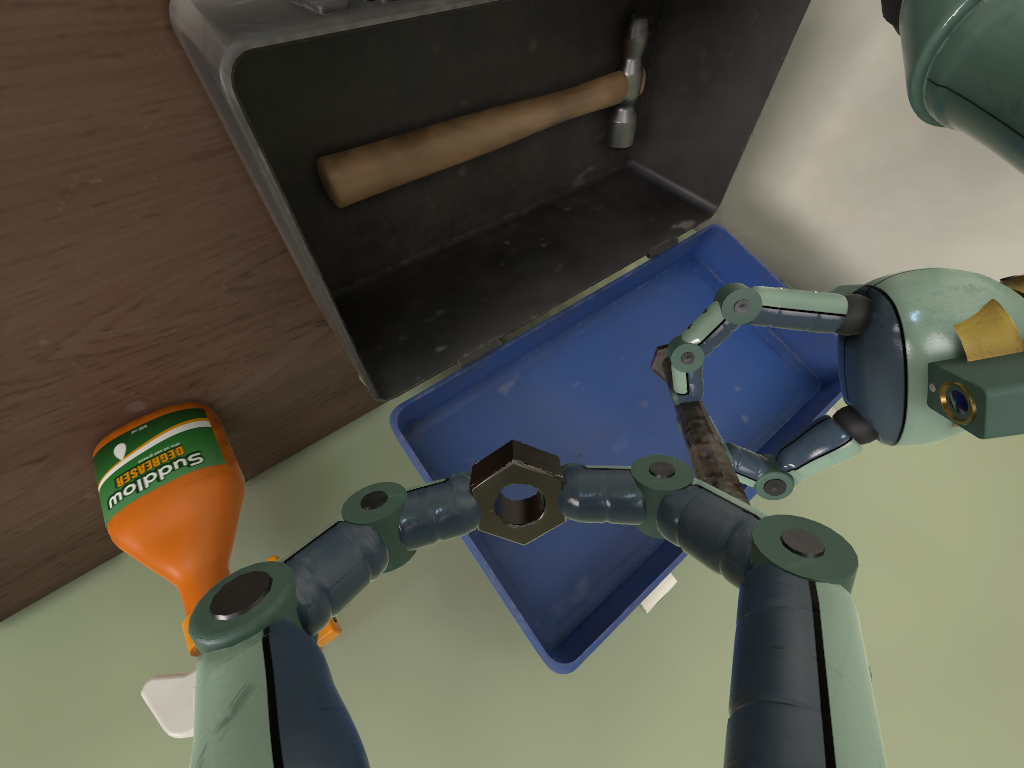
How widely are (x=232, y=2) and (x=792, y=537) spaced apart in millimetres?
258

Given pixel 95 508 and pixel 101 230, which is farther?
pixel 95 508

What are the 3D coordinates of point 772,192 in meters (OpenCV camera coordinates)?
(0.370, -0.272, 0.579)

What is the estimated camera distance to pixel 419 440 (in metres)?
0.34

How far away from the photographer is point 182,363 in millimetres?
309

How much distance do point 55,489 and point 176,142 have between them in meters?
0.28

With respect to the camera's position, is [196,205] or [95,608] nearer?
[196,205]

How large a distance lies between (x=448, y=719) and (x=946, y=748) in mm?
383

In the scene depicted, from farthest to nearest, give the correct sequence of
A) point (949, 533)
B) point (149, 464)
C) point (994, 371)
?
point (949, 533) → point (149, 464) → point (994, 371)

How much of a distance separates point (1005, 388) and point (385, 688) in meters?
0.41

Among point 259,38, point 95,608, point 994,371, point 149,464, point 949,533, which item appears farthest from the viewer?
point 949,533

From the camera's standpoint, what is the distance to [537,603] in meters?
0.31

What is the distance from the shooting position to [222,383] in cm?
34.0

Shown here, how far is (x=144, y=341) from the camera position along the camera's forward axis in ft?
0.93

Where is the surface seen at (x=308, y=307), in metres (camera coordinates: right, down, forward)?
(-0.172, -0.065, 0.344)

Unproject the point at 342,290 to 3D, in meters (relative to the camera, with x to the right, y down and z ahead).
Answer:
(-0.145, -0.080, 0.349)

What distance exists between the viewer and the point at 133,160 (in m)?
0.22

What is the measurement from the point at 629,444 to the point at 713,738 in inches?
9.10

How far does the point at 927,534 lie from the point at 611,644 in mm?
341

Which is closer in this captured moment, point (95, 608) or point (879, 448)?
point (95, 608)

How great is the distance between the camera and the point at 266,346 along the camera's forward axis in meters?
0.34

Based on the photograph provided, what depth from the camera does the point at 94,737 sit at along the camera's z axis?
314 millimetres

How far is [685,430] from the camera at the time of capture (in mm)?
133
